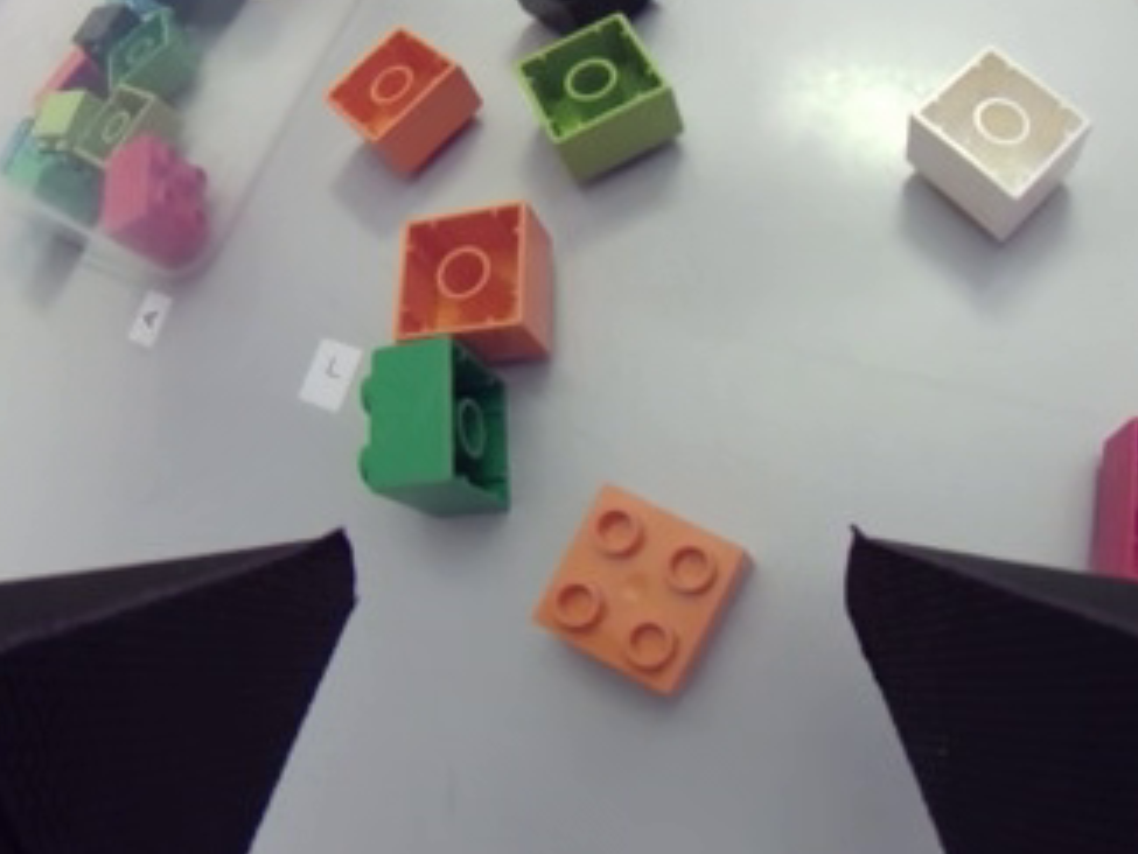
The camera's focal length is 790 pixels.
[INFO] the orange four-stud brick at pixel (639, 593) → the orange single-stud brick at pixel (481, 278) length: 3 inches
